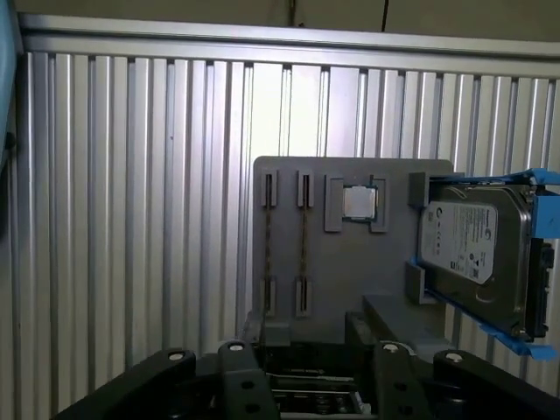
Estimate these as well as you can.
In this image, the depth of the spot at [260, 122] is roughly 35.3cm.
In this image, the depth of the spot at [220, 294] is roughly 36.7cm.
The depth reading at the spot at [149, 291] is 36.6cm.
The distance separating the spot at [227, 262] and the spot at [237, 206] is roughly 6.1cm.
